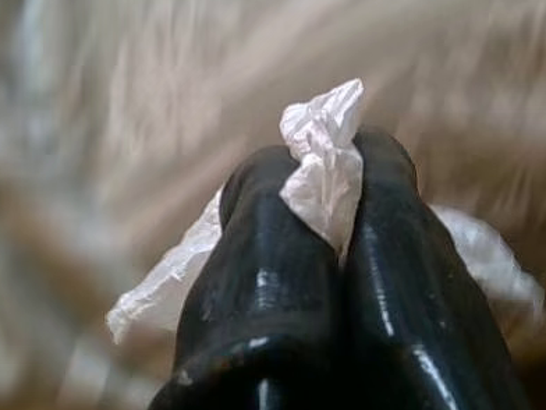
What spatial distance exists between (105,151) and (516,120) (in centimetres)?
13.6

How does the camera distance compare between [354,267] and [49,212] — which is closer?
[354,267]

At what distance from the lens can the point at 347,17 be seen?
0.609 feet

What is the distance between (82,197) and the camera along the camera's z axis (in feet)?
0.621

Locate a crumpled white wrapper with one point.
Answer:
[326, 154]

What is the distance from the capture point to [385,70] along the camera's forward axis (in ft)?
0.587

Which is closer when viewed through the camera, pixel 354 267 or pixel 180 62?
pixel 354 267

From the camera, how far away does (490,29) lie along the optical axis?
0.575 ft

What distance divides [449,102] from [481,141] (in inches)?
0.64

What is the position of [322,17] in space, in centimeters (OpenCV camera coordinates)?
(1.7, -6.2, 18.8)

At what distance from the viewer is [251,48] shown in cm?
19.1

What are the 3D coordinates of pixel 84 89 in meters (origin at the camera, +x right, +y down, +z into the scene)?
(-0.066, -0.040, 0.203)

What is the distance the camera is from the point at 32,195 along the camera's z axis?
190 millimetres

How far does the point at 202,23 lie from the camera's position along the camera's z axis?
199mm

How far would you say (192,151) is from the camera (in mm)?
185

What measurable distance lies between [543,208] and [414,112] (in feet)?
0.188

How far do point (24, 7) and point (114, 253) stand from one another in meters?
0.106

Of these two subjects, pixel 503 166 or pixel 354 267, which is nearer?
pixel 354 267
